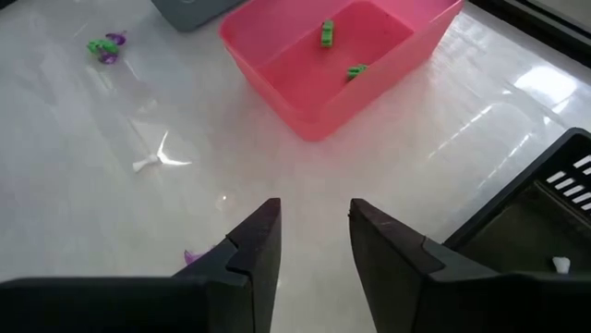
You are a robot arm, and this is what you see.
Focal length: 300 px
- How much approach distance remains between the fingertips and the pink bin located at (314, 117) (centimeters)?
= 12.5
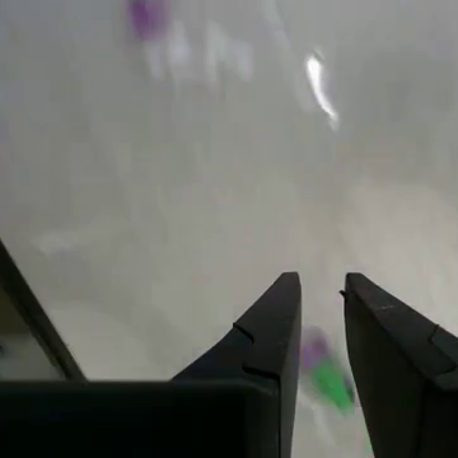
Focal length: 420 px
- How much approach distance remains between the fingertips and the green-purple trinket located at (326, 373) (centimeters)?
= 9.8
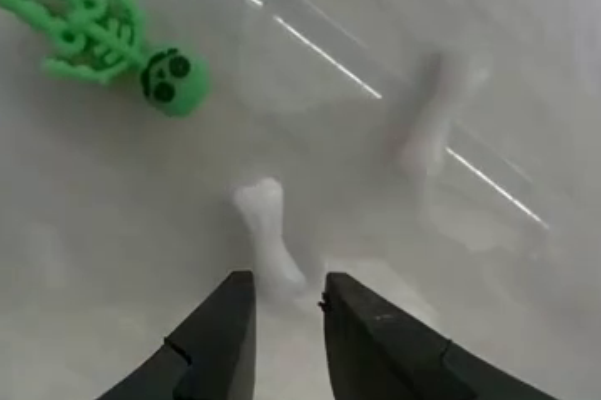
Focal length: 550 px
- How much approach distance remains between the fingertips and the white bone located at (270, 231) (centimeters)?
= 0.6
